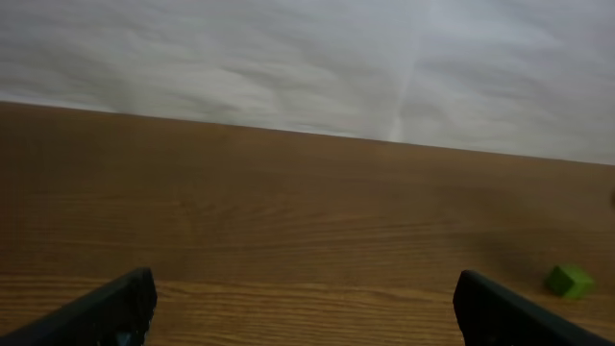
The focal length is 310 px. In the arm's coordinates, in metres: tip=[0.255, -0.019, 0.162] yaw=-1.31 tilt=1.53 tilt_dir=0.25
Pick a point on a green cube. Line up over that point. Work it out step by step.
Green cube: at (569, 280)
Spot straight below the gripper: below the picture
Gap right in the picture ≈ 0.310 m
Gap up in the picture ≈ 0.192 m
Picture right, in the arm's axes = (cos(yaw), sin(yaw)) = (cos(-1.31), sin(-1.31)) = (0.258, -0.966)
Picture up, in the arm's axes = (-sin(yaw), cos(yaw)) = (0.966, 0.258)
Move = gap right * picture right + gap up * picture up = 0.310 * (0.258, -0.966) + 0.192 * (0.966, 0.258) = (0.265, -0.250) m
Goal = tip + move = (0.255, -0.019) + (0.265, -0.250) = (0.520, -0.269) m
Length of the move = sqrt(0.265^2 + (-0.250)^2) = 0.364 m
Lined up before moving (within 0.02 m)? 0.364 >= 0.02, so no
